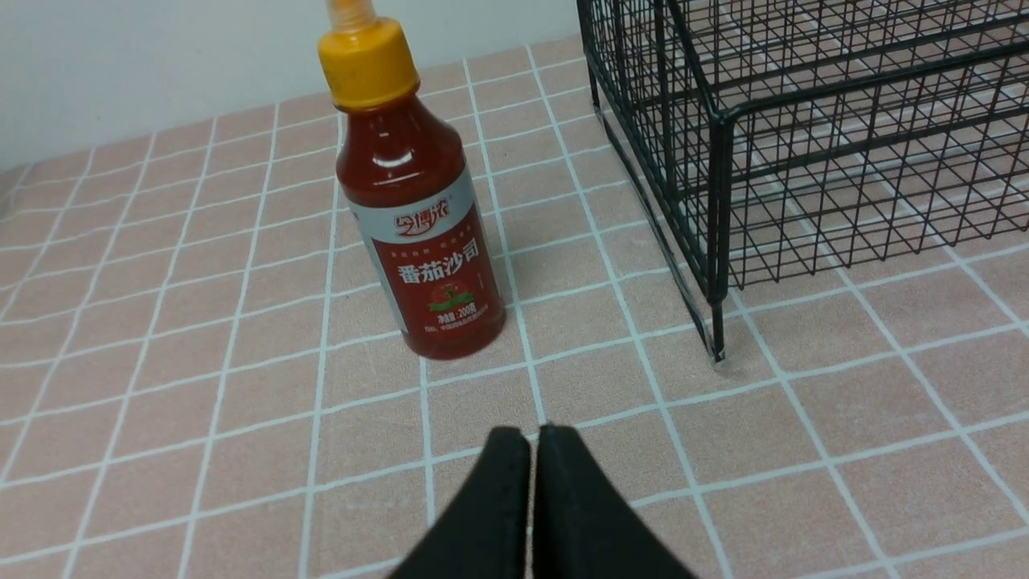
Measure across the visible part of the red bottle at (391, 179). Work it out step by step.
Actual size ≈ 4.7 cm
Endpoints: (345, 193), (464, 159)
Size in the image = √((464 - 345)² + (193 - 159)²) = 124 px
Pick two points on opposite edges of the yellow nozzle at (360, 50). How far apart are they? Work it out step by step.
Actual size ≈ 2.9 cm
Endpoints: (321, 63), (404, 36)
Size in the image = √((404 - 321)² + (63 - 36)²) = 87 px
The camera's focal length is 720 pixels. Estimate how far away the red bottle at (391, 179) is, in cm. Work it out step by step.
Depth = focal length · actual size / size in the image = 720 · 4.7 / 124 = 27.3 cm
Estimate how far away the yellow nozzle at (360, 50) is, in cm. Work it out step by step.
Depth = focal length · actual size / size in the image = 720 · 2.9 / 87 = 24.0 cm
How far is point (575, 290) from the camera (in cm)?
35.1
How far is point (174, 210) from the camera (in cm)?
47.4
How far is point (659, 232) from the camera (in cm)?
36.8
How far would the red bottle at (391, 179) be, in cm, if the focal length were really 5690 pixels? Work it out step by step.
Depth = focal length · actual size / size in the image = 5690 · 4.7 / 124 = 215.7 cm
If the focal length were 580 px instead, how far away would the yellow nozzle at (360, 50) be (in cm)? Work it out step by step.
Depth = focal length · actual size / size in the image = 580 · 2.9 / 87 = 19.3 cm
